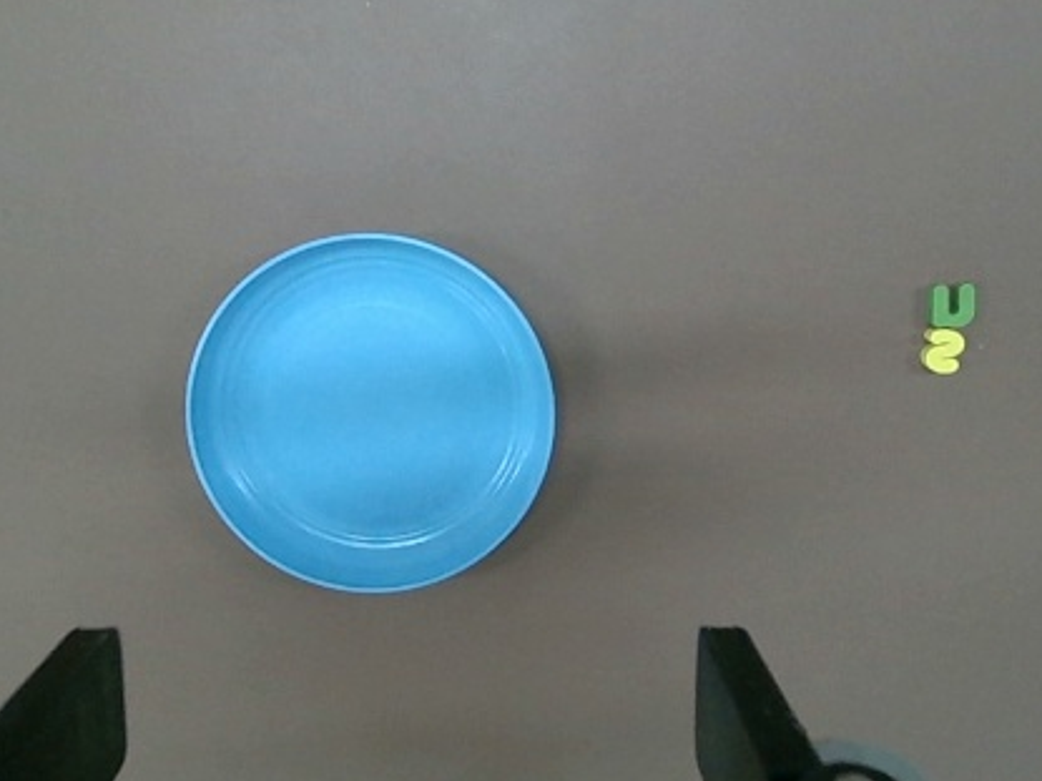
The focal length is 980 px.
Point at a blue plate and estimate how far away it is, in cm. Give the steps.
Pixel: (370, 382)
Endpoints: (189, 413), (553, 413)
Apparent size = 553 - 189 = 364 px
Physical size: about 19.7 cm
Distance = focal length * physical size / apparent size = 980 * 19.7 / 364 = 53.0 cm
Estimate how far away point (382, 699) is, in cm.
56.6
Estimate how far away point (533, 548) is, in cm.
55.4
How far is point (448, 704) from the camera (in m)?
0.57
